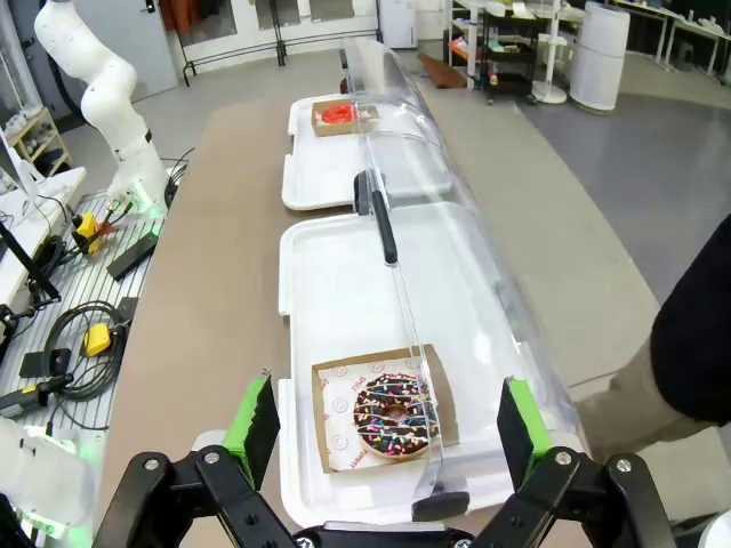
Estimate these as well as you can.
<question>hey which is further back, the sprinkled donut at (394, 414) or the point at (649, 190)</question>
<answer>The point at (649, 190).</answer>
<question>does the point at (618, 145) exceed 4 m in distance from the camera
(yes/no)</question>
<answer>No.</answer>
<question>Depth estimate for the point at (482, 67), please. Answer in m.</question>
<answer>2.76 m.</answer>
